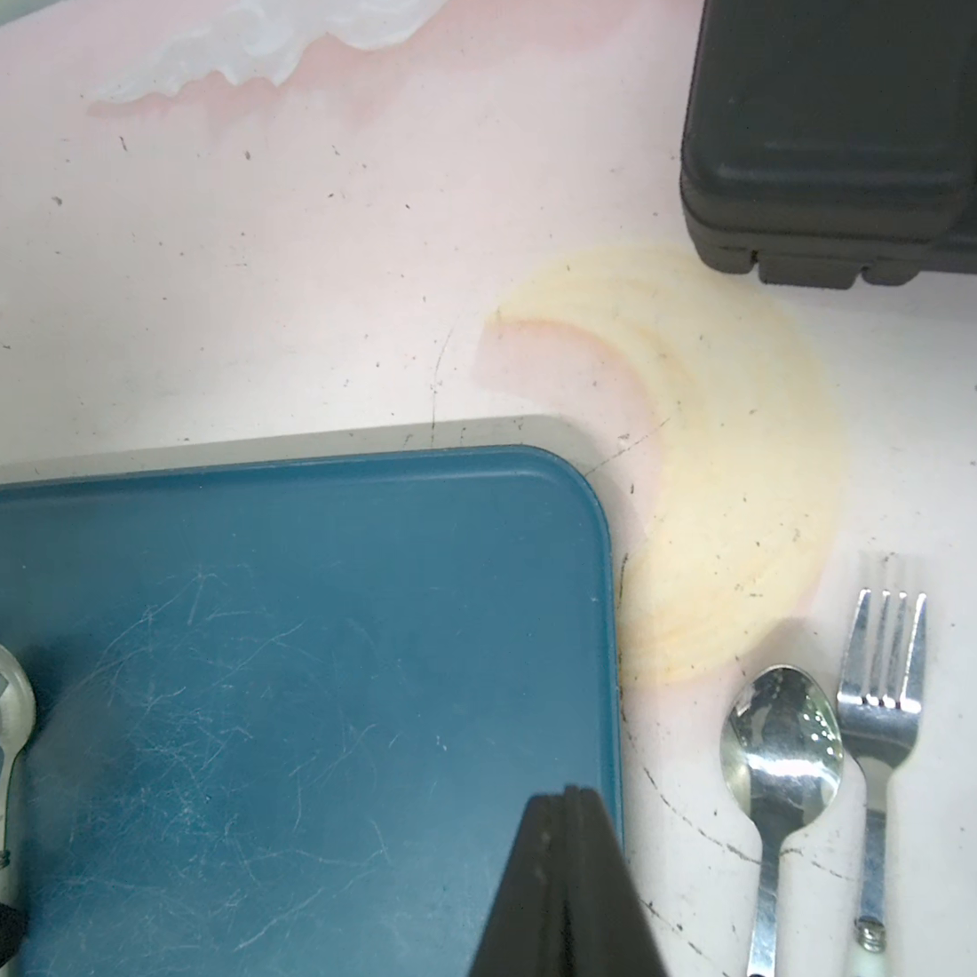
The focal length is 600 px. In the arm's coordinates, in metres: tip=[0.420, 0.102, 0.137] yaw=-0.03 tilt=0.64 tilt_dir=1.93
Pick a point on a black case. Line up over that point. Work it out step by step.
Black case: at (865, 99)
Going straight down, the gripper lands at: (653, 685)
Offset right in the image ~ 0.061 m
Offset up in the image ~ 0.142 m
Image right, in the arm's axes = (cos(yaw), sin(yaw)) = (cos(-0.03), sin(-0.03)) = (1.000, -0.030)
Image up, in the arm's axes = (-sin(yaw), cos(yaw)) = (0.030, 1.000)
Move = offset right * image right + offset up * image up = 0.061 * (1.000, -0.030) + 0.142 * (0.030, 1.000) = (0.065, 0.140) m
Target = tip + move = (0.420, 0.102) + (0.065, 0.140) = (0.485, 0.242) m
Length of the move = sqrt(0.065**2 + 0.140**2) = 0.154 m
Lined up before the move (within 0.02 m)? 0.154 >= 0.02, so no
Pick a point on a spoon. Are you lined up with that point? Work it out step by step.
Spoon: at (8, 699)
Going straight down, the gripper lands at: (653, 685)
Offset right in the image ~ -0.299 m
Offset up in the image ~ -0.022 m
Image right, in the arm's axes = (cos(yaw), sin(yaw)) = (cos(-0.03), sin(-0.03)) = (1.000, -0.030)
Image up, in the arm's axes = (-sin(yaw), cos(yaw)) = (0.030, 1.000)
Move = offset right * image right + offset up * image up = -0.299 * (1.000, -0.030) + (-0.022) * (0.030, 1.000) = (-0.300, -0.013) m
Target = tip + move = (0.420, 0.102) + (-0.300, -0.013) = (0.120, 0.089) m
Length of the move = sqrt((-0.300)**2 + (-0.013)**2) = 0.300 m
Lined up (within 0.02 m)? 0.300 >= 0.02, so no
